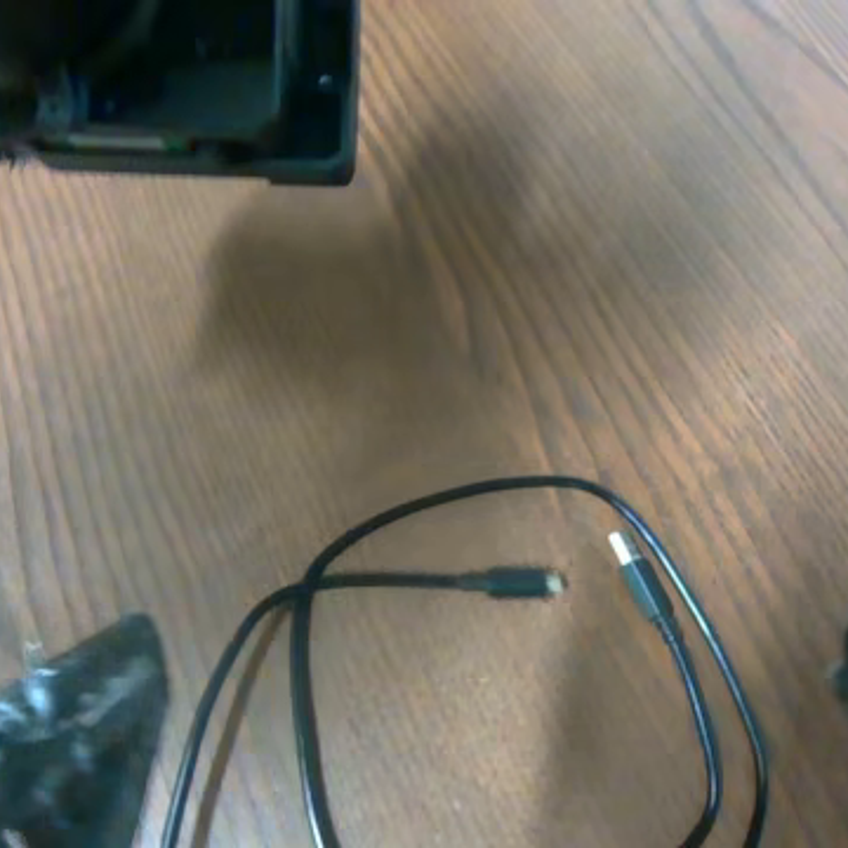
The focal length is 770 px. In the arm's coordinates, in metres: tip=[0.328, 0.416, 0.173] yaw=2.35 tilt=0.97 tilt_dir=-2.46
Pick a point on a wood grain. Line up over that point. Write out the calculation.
Wood grain: at (689, 272)
Going straight down, the gripper lands at: (417, 807)
Offset right in the image ≈ 0.115 m
Offset up in the image ≈ 0.226 m
Image right, in the arm's axes = (cos(yaw), sin(yaw)) = (cos(2.35), sin(2.35)) = (-0.703, 0.711)
Image up, in the arm's axes = (-sin(yaw), cos(yaw)) = (-0.711, -0.703)
Move = offset right * image right + offset up * image up = 0.115 * (-0.703, 0.711) + 0.226 * (-0.711, -0.703) = (-0.242, -0.077) m
Target = tip + move = (0.328, 0.416) + (-0.242, -0.077) = (0.086, 0.339) m
Distance to move = sqrt((-0.242)^2 + (-0.077)^2) = 0.254 m
Lined up before moving (within 0.02 m)? 0.254 >= 0.02, so no
